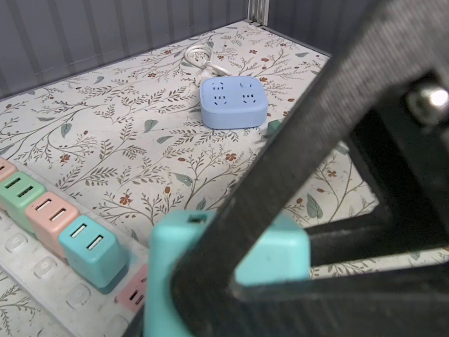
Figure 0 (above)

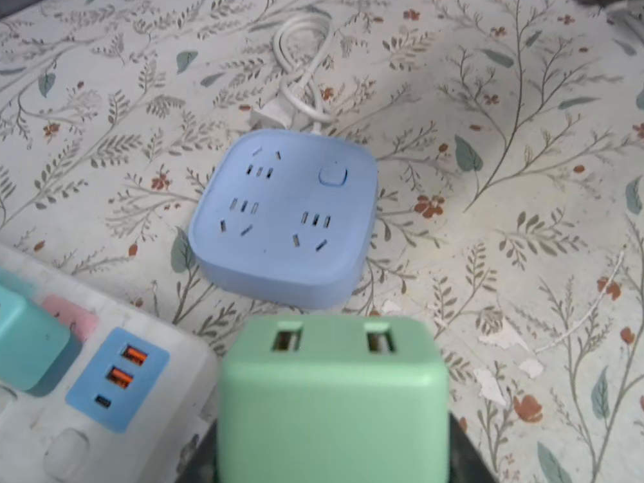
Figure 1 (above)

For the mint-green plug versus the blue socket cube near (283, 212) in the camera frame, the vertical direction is down.
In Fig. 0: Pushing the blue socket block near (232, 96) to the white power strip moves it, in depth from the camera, closer
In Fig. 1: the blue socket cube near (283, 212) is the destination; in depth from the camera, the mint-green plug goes farther
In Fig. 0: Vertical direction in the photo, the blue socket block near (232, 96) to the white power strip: down.
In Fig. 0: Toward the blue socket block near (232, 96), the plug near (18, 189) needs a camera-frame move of 18.3 centimeters to the right, 10.1 centimeters up and 19.5 centimeters forward.
